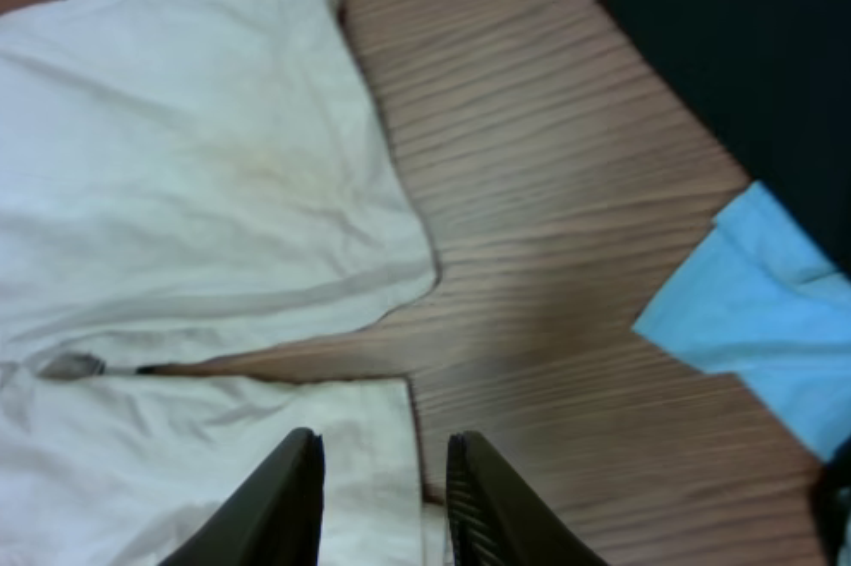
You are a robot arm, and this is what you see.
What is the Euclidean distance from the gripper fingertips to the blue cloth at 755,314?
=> About 283 mm.
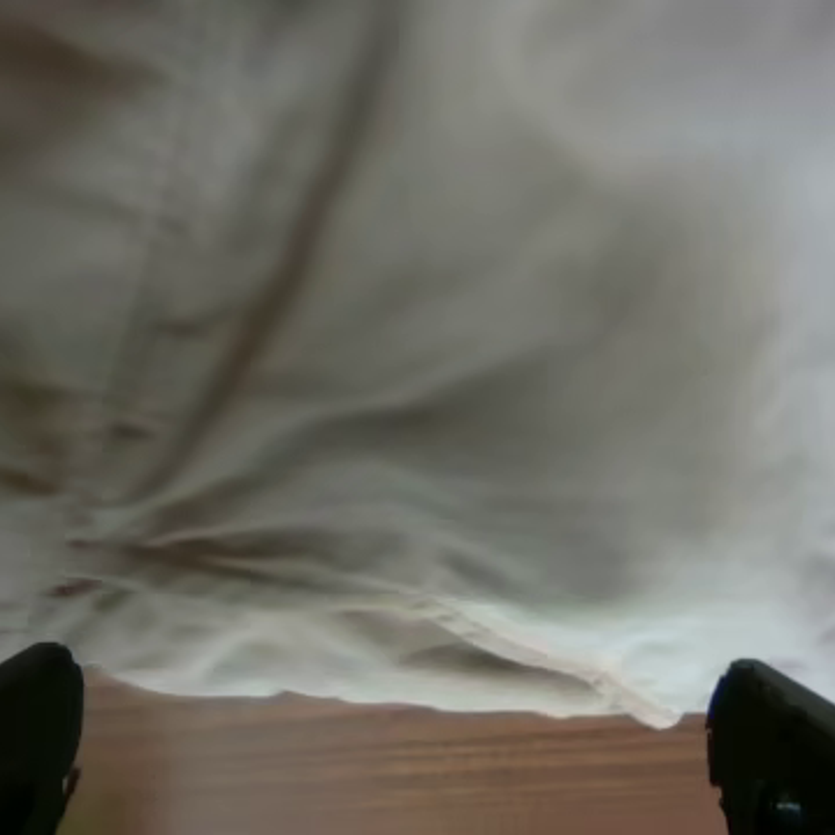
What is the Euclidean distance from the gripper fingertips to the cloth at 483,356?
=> About 60 mm.
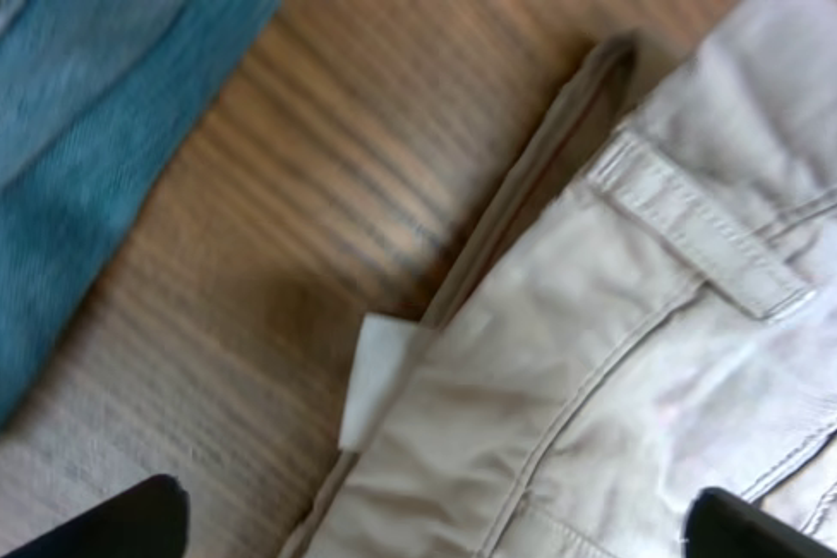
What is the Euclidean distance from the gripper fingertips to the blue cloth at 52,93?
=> About 100 mm.
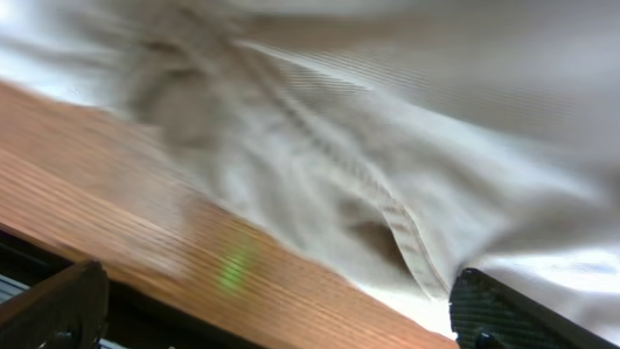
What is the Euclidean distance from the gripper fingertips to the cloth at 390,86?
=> About 55 mm.
